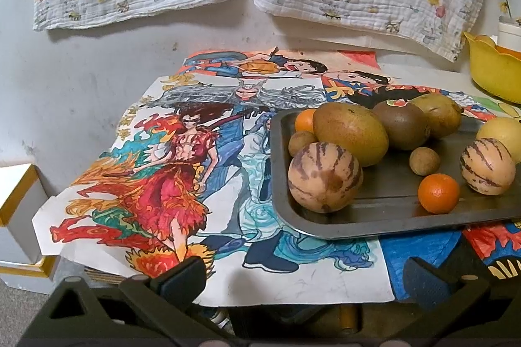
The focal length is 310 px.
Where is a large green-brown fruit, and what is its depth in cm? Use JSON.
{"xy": [353, 127], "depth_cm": 24.9}
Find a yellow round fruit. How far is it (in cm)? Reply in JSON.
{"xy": [508, 131], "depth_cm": 26.9}
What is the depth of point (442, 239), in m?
0.205
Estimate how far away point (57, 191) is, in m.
0.736
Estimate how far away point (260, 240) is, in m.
0.200
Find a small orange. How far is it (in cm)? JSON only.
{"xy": [439, 191], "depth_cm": 21.5}
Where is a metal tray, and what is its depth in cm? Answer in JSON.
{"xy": [385, 206], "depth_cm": 23.7}
